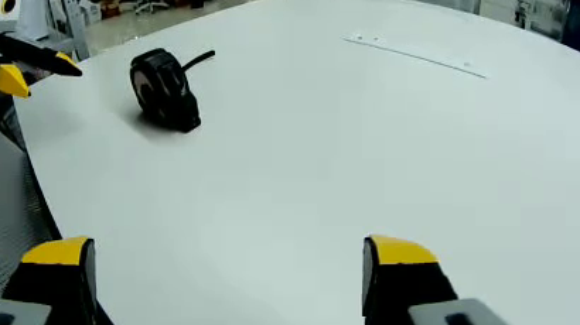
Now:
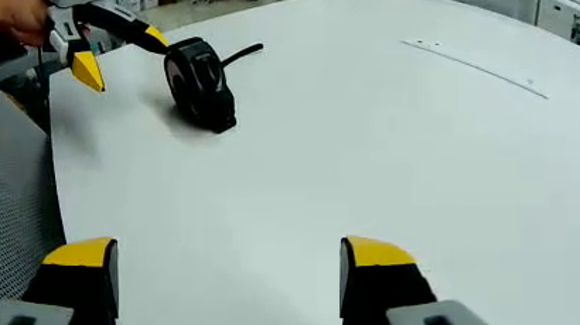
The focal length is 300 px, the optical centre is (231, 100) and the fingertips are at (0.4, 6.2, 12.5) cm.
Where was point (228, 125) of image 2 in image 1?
[193, 125]
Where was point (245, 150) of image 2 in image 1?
[212, 150]
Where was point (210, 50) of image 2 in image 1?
[172, 59]
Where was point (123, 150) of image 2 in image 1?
[101, 154]
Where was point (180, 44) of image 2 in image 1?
[145, 55]
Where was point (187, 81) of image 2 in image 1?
[155, 88]
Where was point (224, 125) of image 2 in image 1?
[190, 125]
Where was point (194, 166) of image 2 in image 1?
[169, 163]
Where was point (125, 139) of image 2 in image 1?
[97, 144]
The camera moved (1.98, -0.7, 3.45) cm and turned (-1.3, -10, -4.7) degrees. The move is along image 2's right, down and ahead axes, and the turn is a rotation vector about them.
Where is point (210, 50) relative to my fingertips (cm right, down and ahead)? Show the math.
In image 1: (172, 59)
Lens distortion: small
With the camera's turn undone = (172, 59) rotated by (1.3, 10, 4.7) degrees = (229, 50)
Disparity in x = 229 − 210 = 19 px
Pixels from centre = 229 − 231 = -2 px
Depth = (focal length × move right − pixels from centre × move ahead) / disparity = (300 × 1.98 − (-2) × 3.45) / 19 = (594 − (-6.9)) / 19 = 600.9 / 19 = 31.6 cm
Right of the camera ≈ -2.3 cm
Down from the camera ≈ -5.4 cm
From the fingertips = (right, down, depth) − fingertips = (-2.3, -5.4, 31.6) − (0.4, 6.2, 12.5) = (-2.7, -11.6, 19.1) cm
Between the fingers? no
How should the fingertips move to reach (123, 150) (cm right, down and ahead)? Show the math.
In image 1: (101, 154)
Lens distortion: too large to triangulate
Depth by eye ≈ 30.1 cm
Right of the camera ≈ -11.4 cm
Down from the camera ≈ 5.3 cm
From the fingertips = (right, down, depth) − fingertips = (-11.4, 5.3, 30.1) − (0.4, 6.2, 12.5) = (-11.8, -0.9, 17.6) cm
Between the fingers? no
